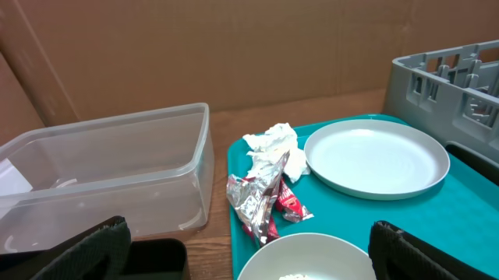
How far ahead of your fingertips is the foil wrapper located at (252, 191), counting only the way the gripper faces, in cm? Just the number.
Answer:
16.3
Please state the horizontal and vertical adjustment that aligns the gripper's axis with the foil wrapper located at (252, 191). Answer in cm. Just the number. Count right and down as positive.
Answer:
(0.3, 10.7)
